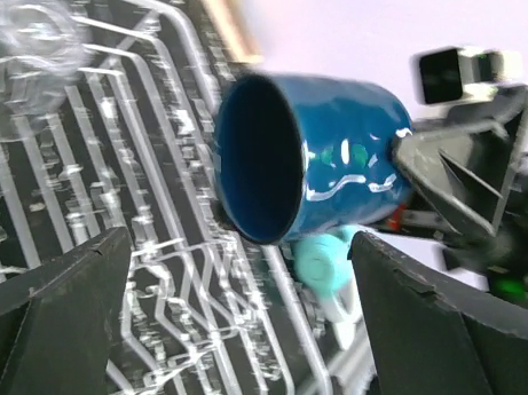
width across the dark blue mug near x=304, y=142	0.096 metres
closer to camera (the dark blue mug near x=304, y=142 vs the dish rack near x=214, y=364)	the dark blue mug
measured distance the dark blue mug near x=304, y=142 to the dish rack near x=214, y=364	0.346 metres
